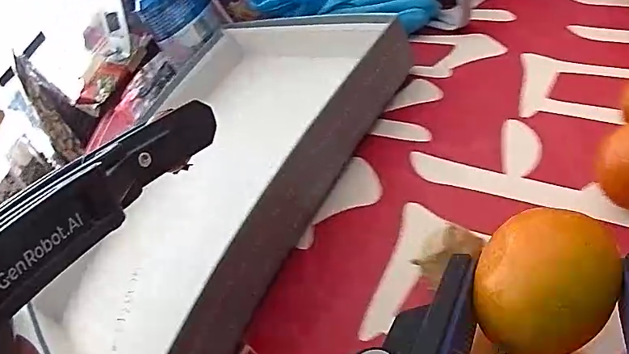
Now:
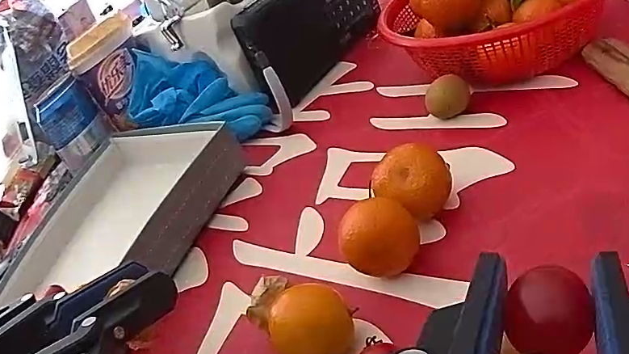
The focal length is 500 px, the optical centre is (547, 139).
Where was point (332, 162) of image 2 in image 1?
[532, 70]
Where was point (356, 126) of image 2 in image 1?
[552, 32]
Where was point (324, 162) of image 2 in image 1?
[521, 69]
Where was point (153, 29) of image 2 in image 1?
out of view
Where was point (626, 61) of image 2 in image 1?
out of view
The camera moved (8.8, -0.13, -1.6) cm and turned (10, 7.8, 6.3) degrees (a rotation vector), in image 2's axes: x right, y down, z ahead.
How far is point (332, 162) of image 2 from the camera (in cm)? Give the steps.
Match in image 1: (532, 70)
Lens distortion: too large to triangulate
Estimated depth ≈ 29.6 cm
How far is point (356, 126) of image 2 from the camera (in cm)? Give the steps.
Match in image 1: (552, 32)
Lens distortion: too large to triangulate
Estimated depth ≈ 32.4 cm
